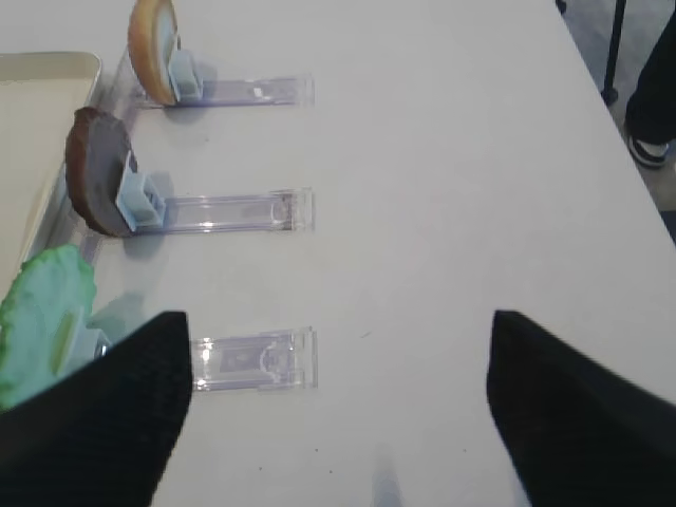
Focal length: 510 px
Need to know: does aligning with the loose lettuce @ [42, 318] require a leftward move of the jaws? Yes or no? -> Yes
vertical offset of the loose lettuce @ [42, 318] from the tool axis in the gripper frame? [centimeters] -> Down by 7.3 cm.
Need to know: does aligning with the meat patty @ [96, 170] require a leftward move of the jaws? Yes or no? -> Yes
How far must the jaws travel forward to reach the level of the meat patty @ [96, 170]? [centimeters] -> Roughly 23.3 cm.
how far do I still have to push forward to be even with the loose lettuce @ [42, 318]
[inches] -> About 5.4 in.
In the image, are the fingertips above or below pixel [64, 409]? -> Above.
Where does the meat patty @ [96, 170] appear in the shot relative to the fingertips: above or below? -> Above.
